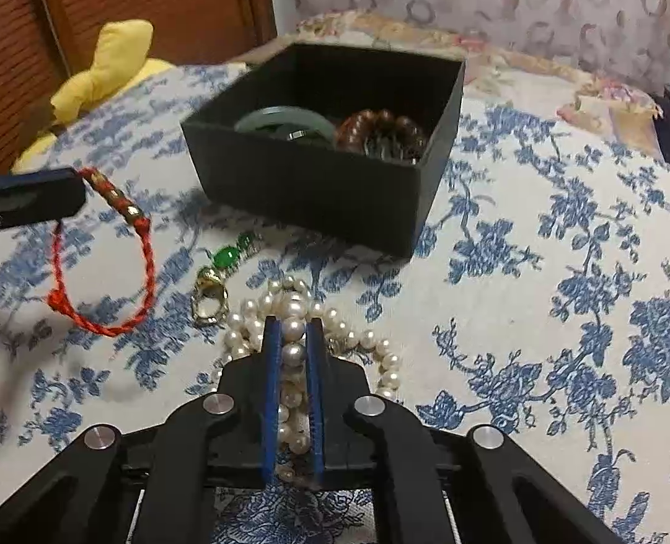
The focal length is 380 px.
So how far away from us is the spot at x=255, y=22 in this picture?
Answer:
I'd say 116.6 cm.
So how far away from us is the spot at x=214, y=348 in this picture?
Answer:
I'd say 16.0 cm.
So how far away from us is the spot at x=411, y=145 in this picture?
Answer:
I'd say 23.1 cm.
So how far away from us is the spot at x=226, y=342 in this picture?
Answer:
I'd say 16.1 cm.
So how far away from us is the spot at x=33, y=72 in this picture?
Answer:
I'd say 56.8 cm.
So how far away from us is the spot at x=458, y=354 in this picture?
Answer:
I'd say 15.2 cm.
